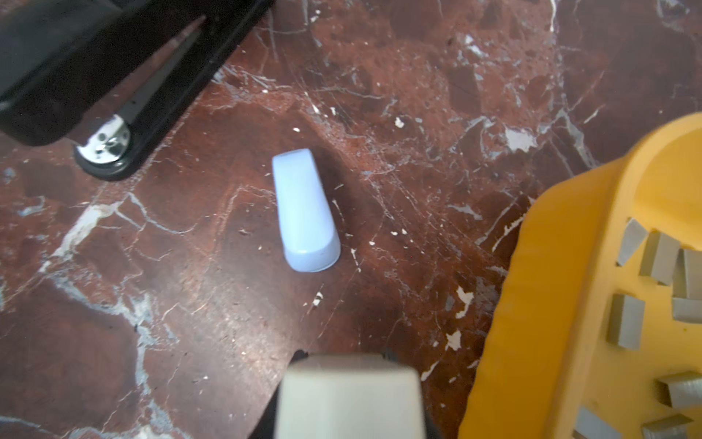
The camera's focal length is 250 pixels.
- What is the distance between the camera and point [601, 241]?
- Somewhere near 3.4 in.
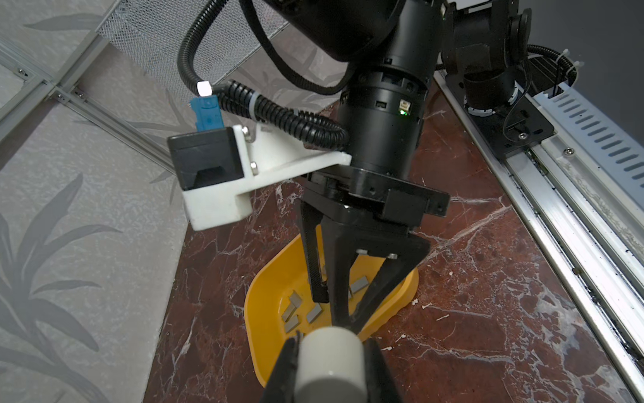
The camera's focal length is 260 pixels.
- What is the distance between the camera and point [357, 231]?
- Somewhere near 5.5 in.
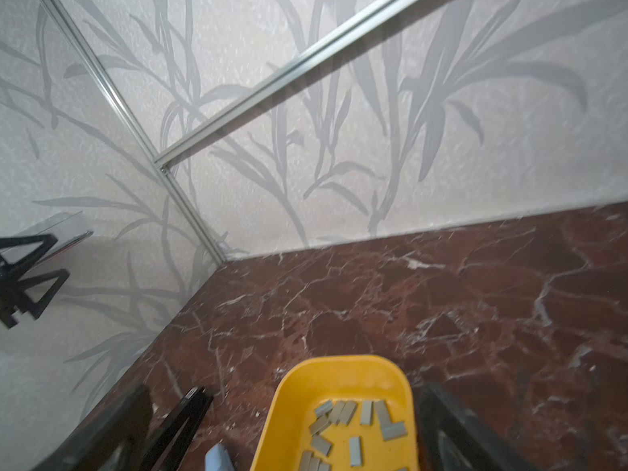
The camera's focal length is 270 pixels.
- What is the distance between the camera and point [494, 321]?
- Somewhere near 15.2 in.
